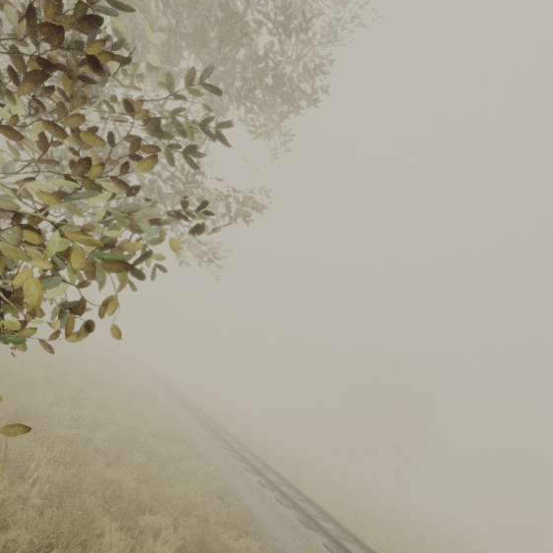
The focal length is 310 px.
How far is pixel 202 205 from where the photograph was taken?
283 cm

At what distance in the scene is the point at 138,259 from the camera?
251cm

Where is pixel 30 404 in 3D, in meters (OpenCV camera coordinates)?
(-6.42, 3.34, 8.41)

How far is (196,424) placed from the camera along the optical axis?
55.1ft

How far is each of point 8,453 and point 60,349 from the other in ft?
55.9

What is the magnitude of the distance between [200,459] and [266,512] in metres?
3.78

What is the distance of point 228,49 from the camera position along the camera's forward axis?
5.74 meters

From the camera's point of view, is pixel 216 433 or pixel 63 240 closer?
pixel 63 240

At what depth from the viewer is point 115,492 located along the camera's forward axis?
20.5 feet

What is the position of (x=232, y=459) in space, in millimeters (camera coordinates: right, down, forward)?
(-1777, 7390, 12802)

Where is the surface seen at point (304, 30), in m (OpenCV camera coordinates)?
(0.49, -4.38, 5.58)

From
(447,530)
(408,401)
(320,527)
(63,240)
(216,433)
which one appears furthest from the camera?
(408,401)

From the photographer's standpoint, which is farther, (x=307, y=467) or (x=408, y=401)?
(x=408, y=401)

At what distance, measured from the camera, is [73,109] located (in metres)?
2.36

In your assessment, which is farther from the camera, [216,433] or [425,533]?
[425,533]

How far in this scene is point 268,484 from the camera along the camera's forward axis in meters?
11.2

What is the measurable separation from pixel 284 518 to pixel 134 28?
500 inches

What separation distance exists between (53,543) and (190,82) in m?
6.26

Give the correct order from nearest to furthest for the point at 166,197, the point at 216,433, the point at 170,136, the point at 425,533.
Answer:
1. the point at 170,136
2. the point at 166,197
3. the point at 216,433
4. the point at 425,533
